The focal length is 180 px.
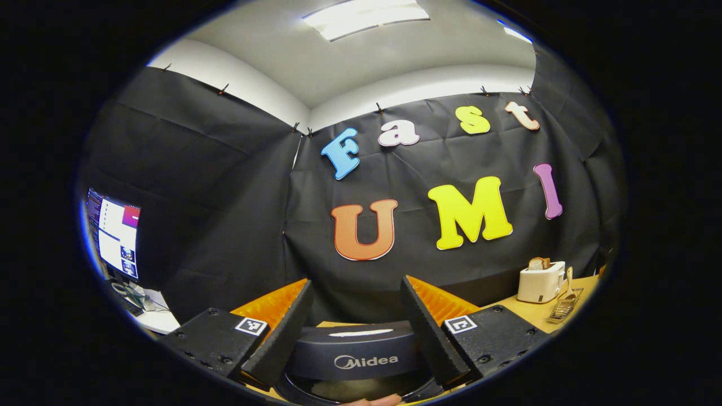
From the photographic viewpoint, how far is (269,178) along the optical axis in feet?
3.005

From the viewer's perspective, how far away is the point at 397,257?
0.694m

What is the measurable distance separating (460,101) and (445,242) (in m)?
0.939

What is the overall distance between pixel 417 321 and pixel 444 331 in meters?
0.030

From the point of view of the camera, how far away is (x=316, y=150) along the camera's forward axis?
1129 millimetres

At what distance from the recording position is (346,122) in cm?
112.0

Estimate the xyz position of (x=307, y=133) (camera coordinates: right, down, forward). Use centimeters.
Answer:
(-39.8, -62.9, 124.5)

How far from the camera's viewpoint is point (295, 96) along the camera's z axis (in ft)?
5.095

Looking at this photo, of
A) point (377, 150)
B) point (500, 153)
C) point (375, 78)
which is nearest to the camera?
point (500, 153)

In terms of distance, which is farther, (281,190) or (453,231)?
(281,190)

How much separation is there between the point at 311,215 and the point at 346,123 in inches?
29.12

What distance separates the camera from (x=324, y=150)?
1.100 m

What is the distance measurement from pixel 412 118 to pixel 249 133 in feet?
3.176

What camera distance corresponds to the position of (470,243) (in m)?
0.602

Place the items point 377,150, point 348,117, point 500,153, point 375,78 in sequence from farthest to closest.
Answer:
point 375,78
point 348,117
point 377,150
point 500,153

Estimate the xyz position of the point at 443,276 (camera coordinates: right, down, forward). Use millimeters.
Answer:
(329, 316, 598)

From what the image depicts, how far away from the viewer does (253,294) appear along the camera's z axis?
62.3cm

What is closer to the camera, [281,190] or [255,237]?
[255,237]

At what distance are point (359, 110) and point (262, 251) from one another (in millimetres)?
1239

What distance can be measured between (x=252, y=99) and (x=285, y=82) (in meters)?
0.523

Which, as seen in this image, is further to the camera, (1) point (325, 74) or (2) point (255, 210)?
(1) point (325, 74)

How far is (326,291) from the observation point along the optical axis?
741mm

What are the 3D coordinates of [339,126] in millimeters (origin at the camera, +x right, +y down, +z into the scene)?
(-134, -621, 1127)
